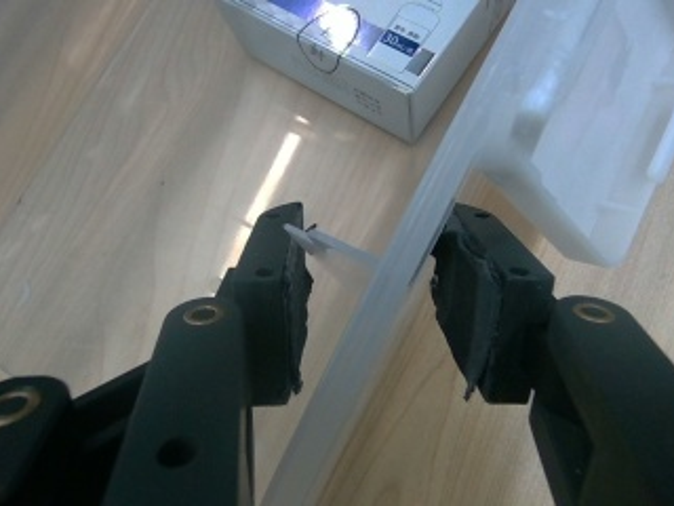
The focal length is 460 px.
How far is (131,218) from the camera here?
7.52 inches

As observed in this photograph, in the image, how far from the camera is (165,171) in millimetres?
193

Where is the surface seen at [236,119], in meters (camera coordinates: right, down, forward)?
(-0.042, -0.056, 0.192)

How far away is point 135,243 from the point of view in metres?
0.188

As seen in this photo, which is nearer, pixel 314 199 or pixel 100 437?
pixel 100 437

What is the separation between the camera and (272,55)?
0.176 m

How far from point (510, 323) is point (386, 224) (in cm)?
9.5

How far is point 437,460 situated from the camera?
0.147 metres

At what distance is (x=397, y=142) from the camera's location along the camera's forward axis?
0.574 feet

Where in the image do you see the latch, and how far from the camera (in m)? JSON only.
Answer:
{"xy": [597, 127], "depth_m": 0.098}

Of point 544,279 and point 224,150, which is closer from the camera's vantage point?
point 544,279

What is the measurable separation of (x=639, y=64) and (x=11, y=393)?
0.448 ft

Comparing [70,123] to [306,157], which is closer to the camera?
[306,157]

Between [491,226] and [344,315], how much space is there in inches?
3.14

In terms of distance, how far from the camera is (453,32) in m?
0.138

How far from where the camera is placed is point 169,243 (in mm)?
185

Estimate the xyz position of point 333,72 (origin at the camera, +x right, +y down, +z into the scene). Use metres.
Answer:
(-0.001, -0.061, 0.156)

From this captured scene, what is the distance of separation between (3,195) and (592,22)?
0.235 metres
